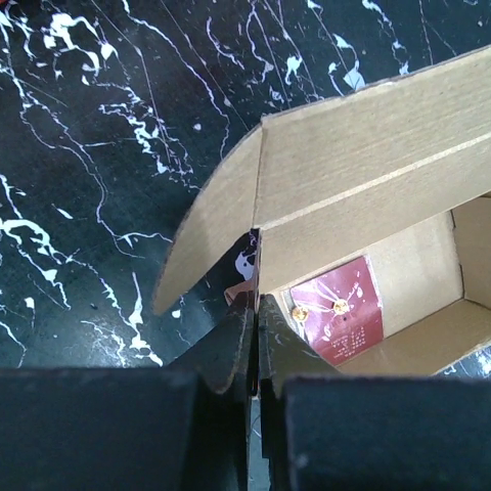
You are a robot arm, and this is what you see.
[request] Hey, how wide's the red packet at (337, 335)? Tell me briefly.
[reply] Around 6.1 cm, I'd say.
[request] Find the distance between the box at (380, 171) and the camera. Tell me briefly.
[reply] Estimated at 12.6 cm.
[request] camera to the red packet at (337, 335) distance pls
Tell me briefly.
[reply] 28.0 cm, roughly.
